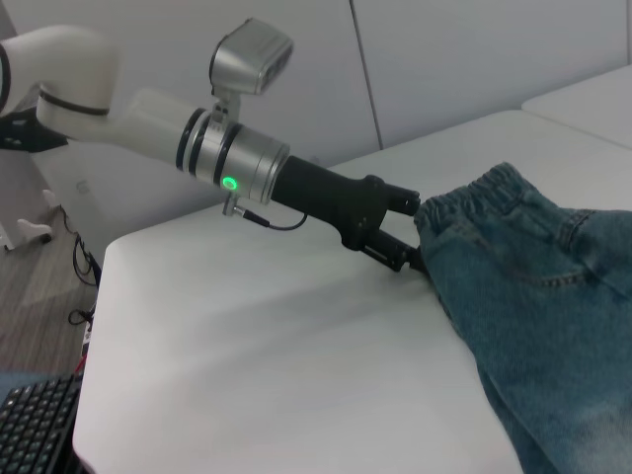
Check the photo: how much farther is the black keyboard located at 35,425 than pixel 119,408 in cm? Return JSON. Answer: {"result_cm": 30.8}
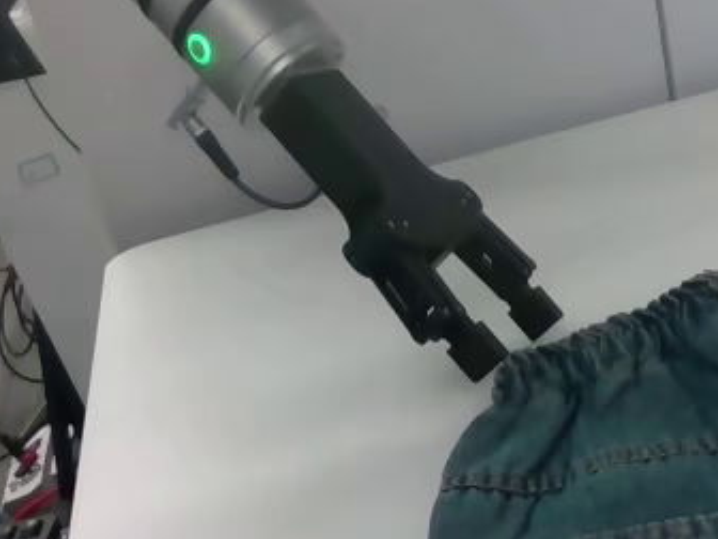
Check the photo: how much farther is pixel 184,236 than pixel 627,392 in cm? Return JSON. Answer: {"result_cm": 33.1}
